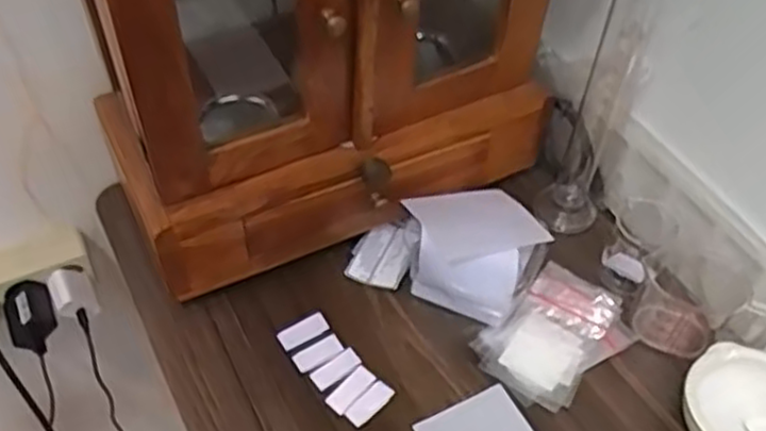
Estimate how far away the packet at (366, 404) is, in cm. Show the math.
Opposite edges: (350, 423), (389, 386)
Real size ≈ 4.3 cm
Apparent size = √((389 - 350)² + (423 - 386)²) = 54 px
Focal length ≈ 760 px
Depth = focal length × real size / apparent size = 760 × 4.3 / 54 = 60.5 cm
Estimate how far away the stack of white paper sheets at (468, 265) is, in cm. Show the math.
Opposite edges: (419, 239), (553, 239)
Real size ≈ 11.9 cm
Apparent size = 553 - 419 = 134 px
Depth = focal length × real size / apparent size = 760 × 11.9 / 134 = 67.5 cm
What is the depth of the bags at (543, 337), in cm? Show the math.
Opposite edges: (604, 289), (508, 390)
Real size ≈ 11.9 cm
Apparent size = √((604 - 508)² + (390 - 289)²) = 139 px
Depth = focal length × real size / apparent size = 760 × 11.9 / 139 = 65.1 cm
